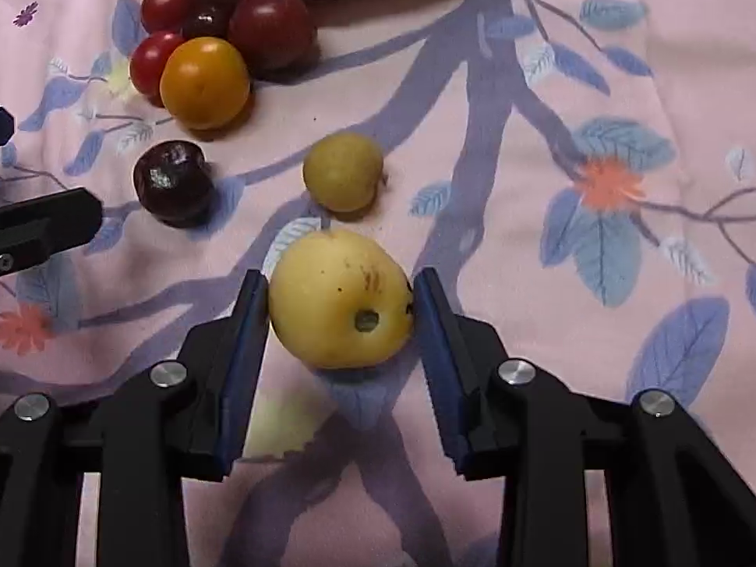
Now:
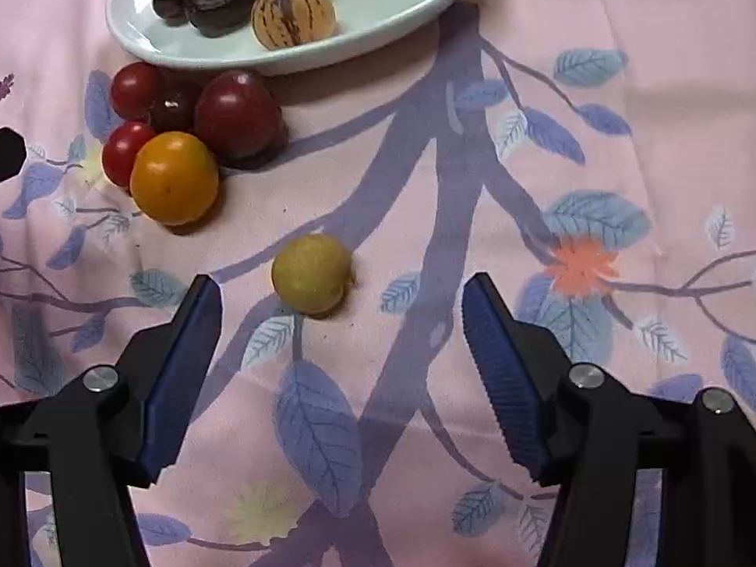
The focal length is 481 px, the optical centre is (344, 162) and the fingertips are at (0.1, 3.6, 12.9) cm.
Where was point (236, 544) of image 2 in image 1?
[247, 457]
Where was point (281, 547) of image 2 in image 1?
[297, 460]
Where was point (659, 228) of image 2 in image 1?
[683, 158]
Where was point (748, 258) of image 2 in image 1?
out of view
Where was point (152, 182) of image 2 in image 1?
[183, 83]
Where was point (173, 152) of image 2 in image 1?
[207, 54]
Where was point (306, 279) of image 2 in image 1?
[342, 168]
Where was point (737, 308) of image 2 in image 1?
out of view
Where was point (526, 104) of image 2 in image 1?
[553, 39]
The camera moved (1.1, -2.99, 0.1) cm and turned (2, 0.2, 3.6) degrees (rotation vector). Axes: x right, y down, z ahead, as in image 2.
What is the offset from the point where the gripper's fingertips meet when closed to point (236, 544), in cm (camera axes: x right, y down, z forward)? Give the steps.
Match in image 1: (247, 457)
Lens distortion: too large to triangulate
Estimated depth ~ 11.3 cm
Right of the camera ~ -3.4 cm
Down from the camera ~ 12.1 cm
From the fingertips = (right, down, depth) - fingertips = (-3.4, 12.1, 11.3) - (0.1, 3.6, 12.9) = (-3.5, 8.5, -1.6) cm
Between the fingers? no
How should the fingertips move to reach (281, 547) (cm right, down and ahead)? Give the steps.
Match in image 1: (297, 460)
Lens distortion: too large to triangulate
Estimated depth ~ 11.3 cm
Right of the camera ~ -1.9 cm
Down from the camera ~ 12.0 cm
From the fingertips = (right, down, depth) - fingertips = (-1.9, 12.0, 11.3) - (0.1, 3.6, 12.9) = (-2.0, 8.4, -1.6) cm
Between the fingers? no
